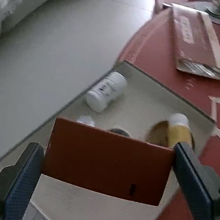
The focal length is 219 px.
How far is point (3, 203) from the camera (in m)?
0.066
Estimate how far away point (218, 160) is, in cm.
32.5
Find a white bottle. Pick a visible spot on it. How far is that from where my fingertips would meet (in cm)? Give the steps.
Where the fingertips would meet: pixel (107, 147), depth: about 13.1 cm
White bottle: pixel (106, 92), depth: about 34.7 cm
Forward = object depth - fingertip depth = 34.7 - 13.1 = 21.6 cm
Right of the fingertips: about -0.2 cm
Down from the fingertips: about -3.1 cm
Distance = sqrt(forward^2 + right^2 + down^2) = sqrt(21.6^2 + (-0.2)^2 + (-3.1)^2) = 21.8 cm
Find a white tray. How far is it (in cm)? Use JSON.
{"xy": [148, 92], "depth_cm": 39.8}
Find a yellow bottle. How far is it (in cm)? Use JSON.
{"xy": [178, 131], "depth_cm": 29.5}
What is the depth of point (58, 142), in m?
0.111
